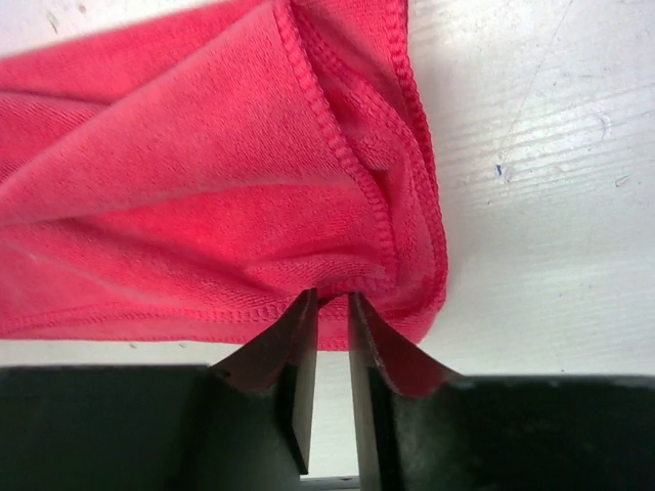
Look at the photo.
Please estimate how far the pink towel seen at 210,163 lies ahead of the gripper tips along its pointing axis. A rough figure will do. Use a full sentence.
The forward offset of the pink towel seen at 210,163 from the gripper's fingertips along the approach axis is 2 centimetres.
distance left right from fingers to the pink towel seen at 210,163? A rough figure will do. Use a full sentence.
The sideways correction needed to align the end effector with the pink towel seen at 210,163 is 4 centimetres to the left.
